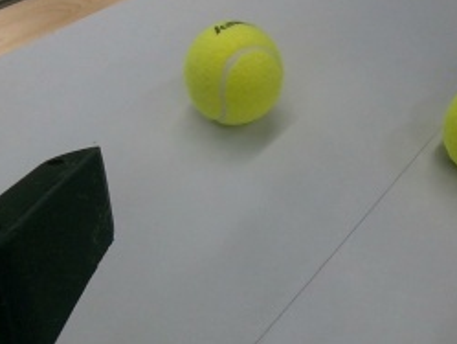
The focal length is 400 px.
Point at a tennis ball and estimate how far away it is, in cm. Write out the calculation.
Location: (234, 68)
Edge pixels: (217, 25), (249, 121)
Size in the image = sqrt((249 - 217)^2 + (121 - 25)^2) = 101 px
True size ≈ 6.1 cm
Distance = focal length * true size / size in the image = 400 * 6.1 / 101 = 24.2 cm
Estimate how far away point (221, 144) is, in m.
0.275
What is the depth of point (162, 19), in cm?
35.8
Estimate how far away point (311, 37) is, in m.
0.354
